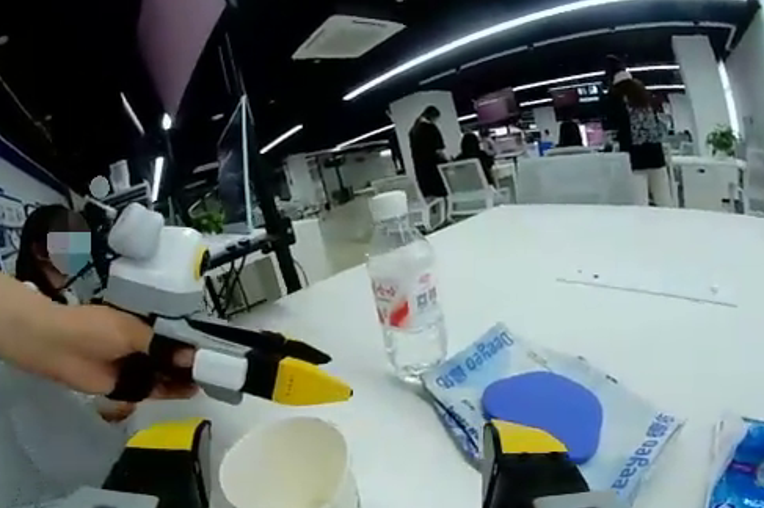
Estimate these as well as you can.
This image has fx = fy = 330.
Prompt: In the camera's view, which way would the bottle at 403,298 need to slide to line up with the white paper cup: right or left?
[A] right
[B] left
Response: [B]

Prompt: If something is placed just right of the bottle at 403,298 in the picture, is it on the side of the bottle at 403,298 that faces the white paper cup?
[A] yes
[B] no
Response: [B]

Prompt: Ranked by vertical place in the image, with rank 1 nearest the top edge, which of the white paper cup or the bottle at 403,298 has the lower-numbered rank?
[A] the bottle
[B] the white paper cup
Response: [A]

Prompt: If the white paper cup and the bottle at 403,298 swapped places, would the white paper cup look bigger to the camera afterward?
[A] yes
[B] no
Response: [B]

